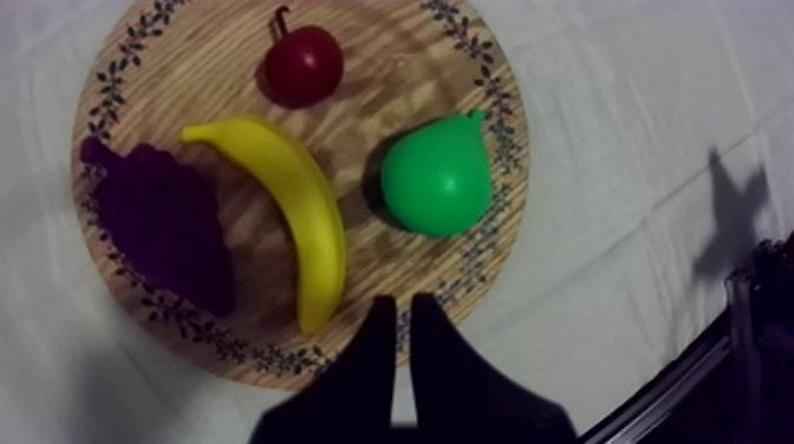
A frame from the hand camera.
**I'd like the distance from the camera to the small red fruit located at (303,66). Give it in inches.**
9.9 inches

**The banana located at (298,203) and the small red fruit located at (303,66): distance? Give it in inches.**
3.2 inches

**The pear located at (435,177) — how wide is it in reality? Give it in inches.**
2.6 inches

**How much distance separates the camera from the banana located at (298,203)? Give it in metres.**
0.266 metres

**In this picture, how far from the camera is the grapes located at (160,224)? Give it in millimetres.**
232 millimetres

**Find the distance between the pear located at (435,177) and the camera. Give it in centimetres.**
26.0 centimetres

